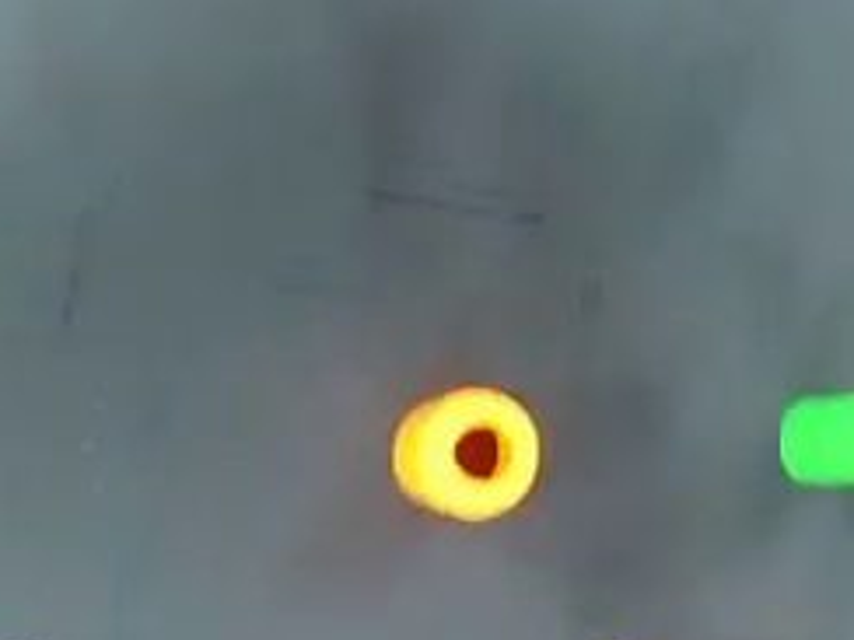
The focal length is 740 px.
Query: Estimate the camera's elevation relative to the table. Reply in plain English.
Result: The camera is 216 mm above the table.
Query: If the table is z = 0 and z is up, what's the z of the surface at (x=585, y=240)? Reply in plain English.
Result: Relative to the table, the height of the surface at (x=585, y=240) is 0 mm.
